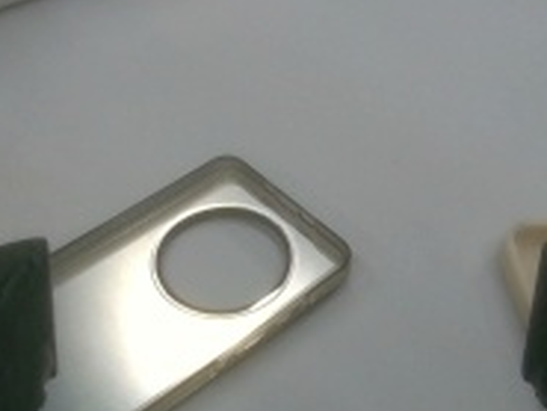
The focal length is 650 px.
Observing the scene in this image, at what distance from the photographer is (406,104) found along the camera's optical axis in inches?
13.01

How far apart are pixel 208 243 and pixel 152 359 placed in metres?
0.057

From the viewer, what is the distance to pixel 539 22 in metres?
0.389

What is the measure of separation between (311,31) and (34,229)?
0.199m

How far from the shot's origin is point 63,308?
9.30 inches

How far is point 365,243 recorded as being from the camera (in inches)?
10.43

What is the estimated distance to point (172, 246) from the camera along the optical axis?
261 millimetres

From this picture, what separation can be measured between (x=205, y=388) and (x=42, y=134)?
0.522 ft

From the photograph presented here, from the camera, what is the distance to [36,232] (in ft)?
0.864

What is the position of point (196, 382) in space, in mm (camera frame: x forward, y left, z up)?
(218, 27, -61)

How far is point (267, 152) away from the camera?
0.993ft

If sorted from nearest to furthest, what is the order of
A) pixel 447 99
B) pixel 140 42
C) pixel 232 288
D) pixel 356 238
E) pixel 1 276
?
pixel 1 276 < pixel 232 288 < pixel 356 238 < pixel 447 99 < pixel 140 42

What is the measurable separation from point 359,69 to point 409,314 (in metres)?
0.158

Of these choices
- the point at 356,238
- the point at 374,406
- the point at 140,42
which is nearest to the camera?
the point at 374,406

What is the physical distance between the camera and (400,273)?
255 millimetres

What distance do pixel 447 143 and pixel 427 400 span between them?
137 mm

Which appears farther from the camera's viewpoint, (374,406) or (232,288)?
(232,288)

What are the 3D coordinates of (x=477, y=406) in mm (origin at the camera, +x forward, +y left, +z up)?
(217, -68, -67)

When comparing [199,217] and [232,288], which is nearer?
[232,288]

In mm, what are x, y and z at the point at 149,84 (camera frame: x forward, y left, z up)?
(337, 65, 63)

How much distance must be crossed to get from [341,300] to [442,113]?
0.421 ft

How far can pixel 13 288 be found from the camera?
8.0 centimetres

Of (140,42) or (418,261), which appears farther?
(140,42)
